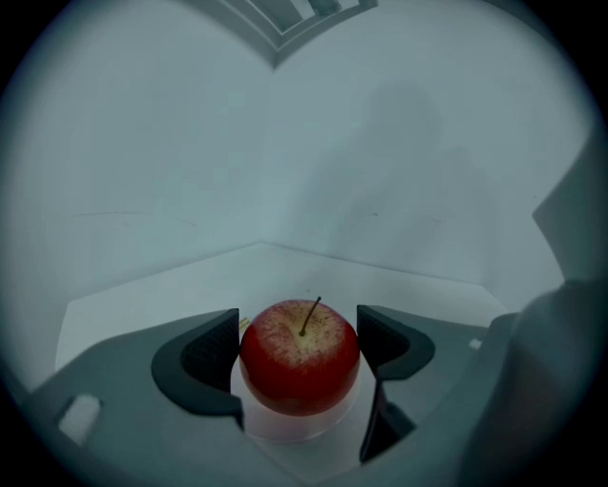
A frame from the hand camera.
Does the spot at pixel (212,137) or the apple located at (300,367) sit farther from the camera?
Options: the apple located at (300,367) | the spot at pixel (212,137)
the spot at pixel (212,137)
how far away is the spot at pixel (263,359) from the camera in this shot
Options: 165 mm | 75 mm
75 mm
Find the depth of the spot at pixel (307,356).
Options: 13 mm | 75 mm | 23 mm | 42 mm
75 mm
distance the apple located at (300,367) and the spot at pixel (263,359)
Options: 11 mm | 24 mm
24 mm
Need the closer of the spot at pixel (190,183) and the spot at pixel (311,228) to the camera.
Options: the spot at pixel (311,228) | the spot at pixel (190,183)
the spot at pixel (190,183)
